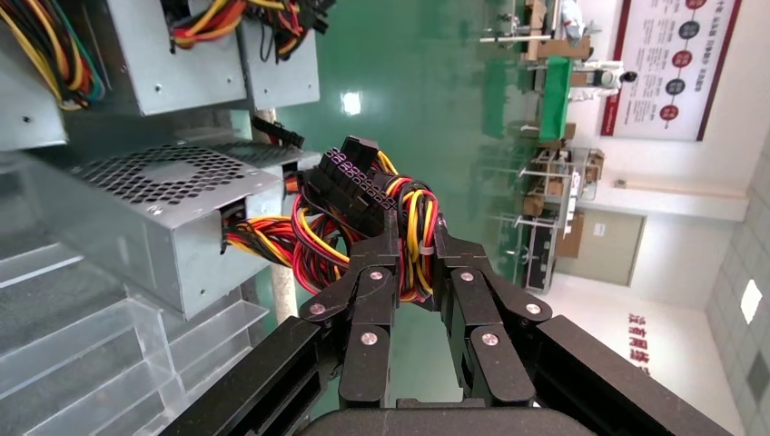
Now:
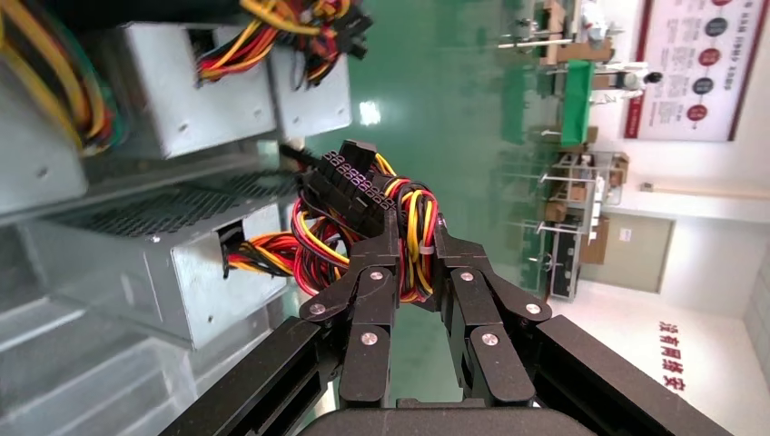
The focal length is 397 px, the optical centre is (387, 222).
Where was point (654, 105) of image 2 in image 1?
[629, 104]
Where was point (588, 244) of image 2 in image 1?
[564, 238]
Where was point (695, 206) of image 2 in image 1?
[665, 203]
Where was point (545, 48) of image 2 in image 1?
[526, 44]
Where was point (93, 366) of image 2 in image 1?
[69, 323]
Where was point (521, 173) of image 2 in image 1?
[501, 168]
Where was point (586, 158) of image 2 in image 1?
[563, 154]
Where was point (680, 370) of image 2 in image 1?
[646, 359]
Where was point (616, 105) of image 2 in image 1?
[593, 103]
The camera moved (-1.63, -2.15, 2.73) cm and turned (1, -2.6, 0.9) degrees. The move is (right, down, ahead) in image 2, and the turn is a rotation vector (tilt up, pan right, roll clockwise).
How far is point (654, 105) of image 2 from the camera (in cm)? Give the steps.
Match in image 1: (629, 104)
Lens distortion: small
Without the rotation = (629, 104) rotated by (-1, 2.6, -0.9) degrees = (651, 104)
Parallax in x = 651 − 654 = -3 px, too small to triangulate
Depth by eye ≈ 427.2 cm
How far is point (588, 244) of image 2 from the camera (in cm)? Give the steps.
Match in image 1: (564, 238)
Lens distortion: small
Without the rotation = (564, 238) rotated by (-1, 2.6, -0.9) degrees = (587, 242)
Parallax in y = 242 − 244 = -2 px, too small to triangulate
Depth by eye ≈ 459.3 cm
